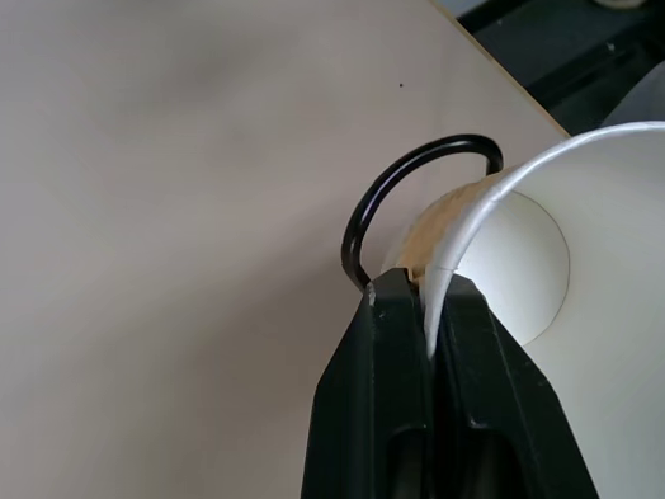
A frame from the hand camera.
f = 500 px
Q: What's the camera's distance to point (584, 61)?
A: 941 millimeters
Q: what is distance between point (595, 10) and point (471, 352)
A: 1132 millimeters
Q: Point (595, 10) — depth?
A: 953 millimeters
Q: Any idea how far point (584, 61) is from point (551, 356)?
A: 981 millimeters
